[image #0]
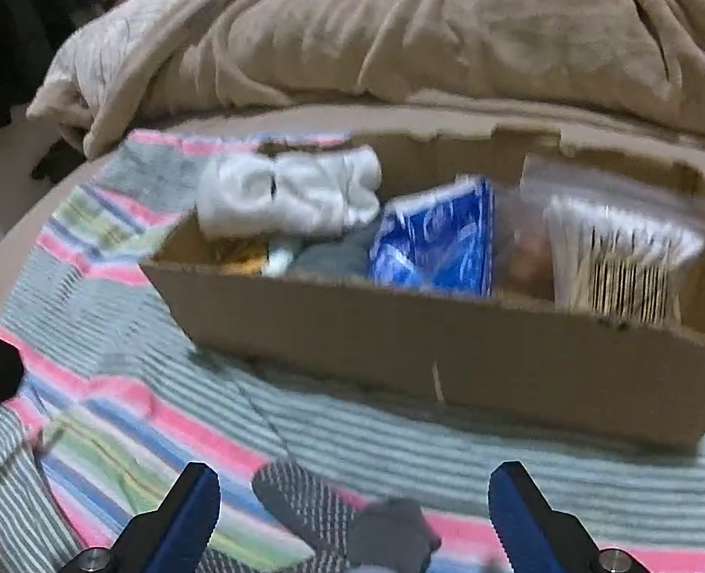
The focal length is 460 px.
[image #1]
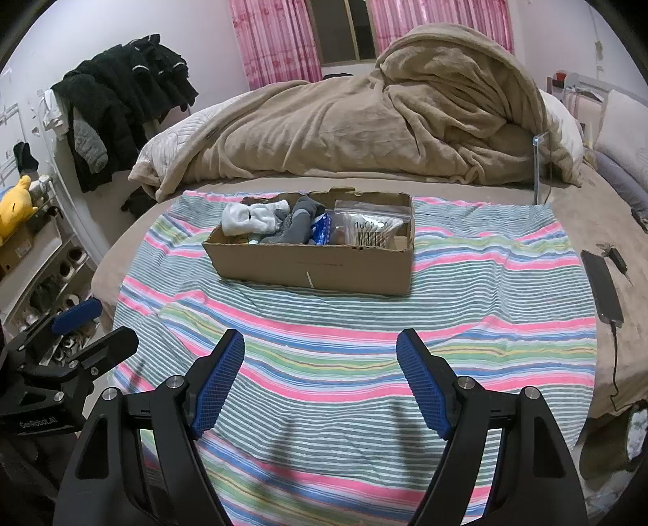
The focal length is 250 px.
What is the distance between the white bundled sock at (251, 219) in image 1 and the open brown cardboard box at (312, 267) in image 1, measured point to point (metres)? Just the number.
0.126
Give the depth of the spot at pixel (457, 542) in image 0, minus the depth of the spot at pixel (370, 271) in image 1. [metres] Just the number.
-0.096
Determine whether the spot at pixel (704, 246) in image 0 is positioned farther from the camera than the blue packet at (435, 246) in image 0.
no
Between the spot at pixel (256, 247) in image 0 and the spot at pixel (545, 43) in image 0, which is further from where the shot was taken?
spot at pixel (545, 43) in image 0
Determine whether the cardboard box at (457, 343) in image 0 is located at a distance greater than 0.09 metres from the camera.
yes
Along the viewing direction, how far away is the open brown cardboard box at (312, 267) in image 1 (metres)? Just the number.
0.272
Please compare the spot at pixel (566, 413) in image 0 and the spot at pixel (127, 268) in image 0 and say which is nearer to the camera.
spot at pixel (566, 413) in image 0
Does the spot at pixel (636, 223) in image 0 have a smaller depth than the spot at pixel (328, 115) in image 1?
yes
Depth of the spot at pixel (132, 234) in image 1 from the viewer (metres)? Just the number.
0.593
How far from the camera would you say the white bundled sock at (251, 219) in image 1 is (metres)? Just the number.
0.334
